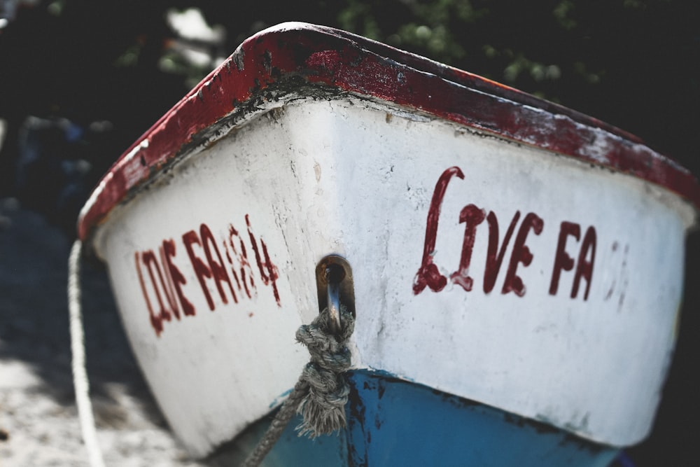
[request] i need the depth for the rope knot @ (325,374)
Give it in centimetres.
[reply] Looks like 159.1 cm.
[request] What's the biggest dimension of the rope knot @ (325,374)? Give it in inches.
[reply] Roughly 8.7 in at its longest.
